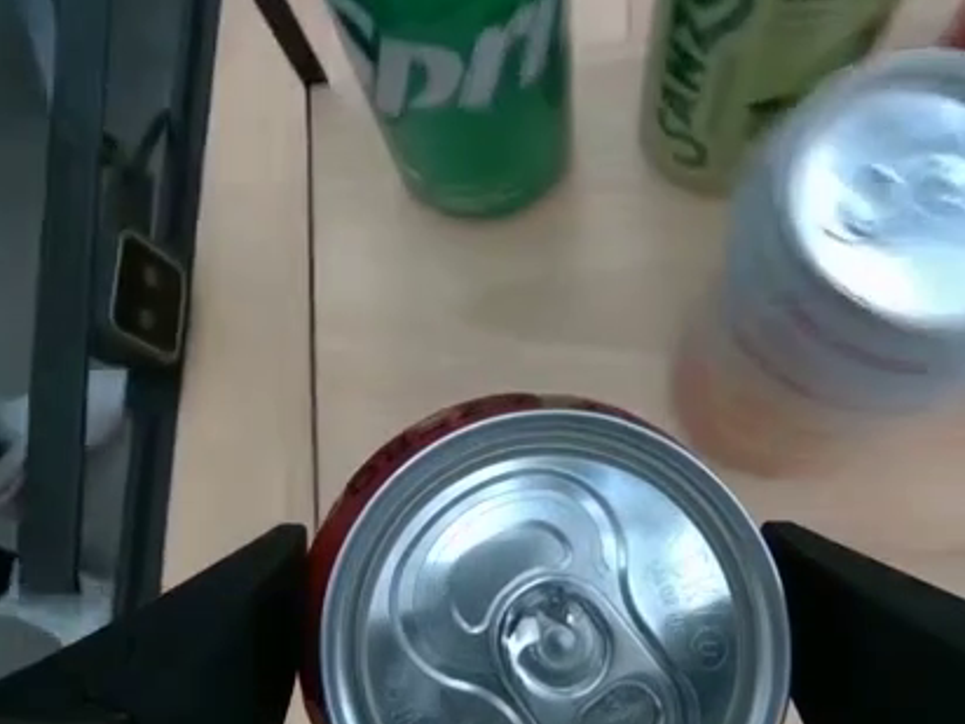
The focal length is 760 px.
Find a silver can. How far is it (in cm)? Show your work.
Position in the image: (549, 697)
Opposite edges: (322, 616), (785, 616)
Size in pixels = 785 - 322 = 463 px
Actual size ≈ 5.3 cm
Distance = focal length · actual size / size in pixels = 760 · 5.3 / 463 = 8.7 cm
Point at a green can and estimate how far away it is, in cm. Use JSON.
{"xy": [460, 57], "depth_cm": 19.1}
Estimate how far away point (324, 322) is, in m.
0.284
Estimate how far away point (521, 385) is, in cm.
26.6
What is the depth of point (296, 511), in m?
0.294
